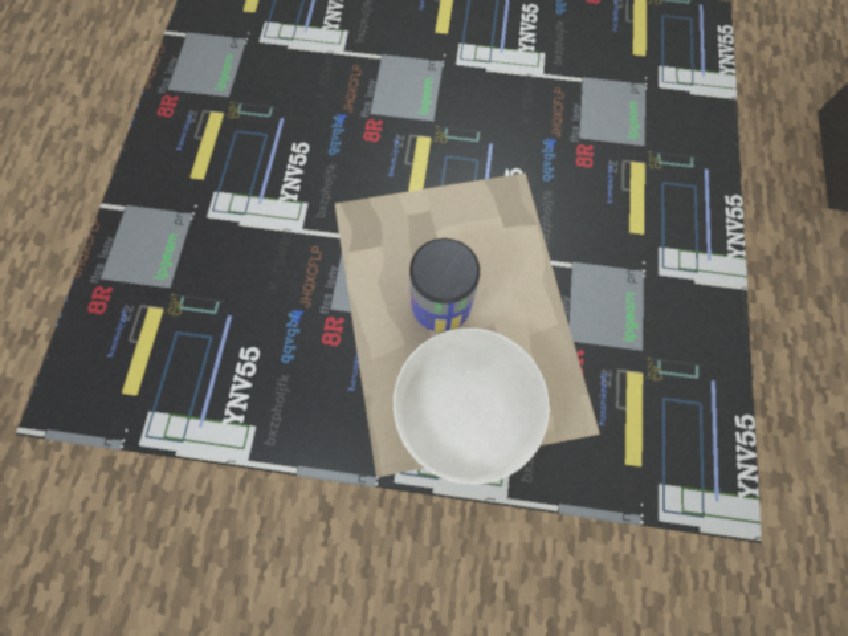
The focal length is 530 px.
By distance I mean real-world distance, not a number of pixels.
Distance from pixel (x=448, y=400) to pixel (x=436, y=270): 15.6 cm
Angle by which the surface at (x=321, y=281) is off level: 0 deg
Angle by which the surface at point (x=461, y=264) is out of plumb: 90 deg
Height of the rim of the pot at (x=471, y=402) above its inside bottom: 6.2 cm
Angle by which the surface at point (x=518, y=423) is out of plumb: 90 deg
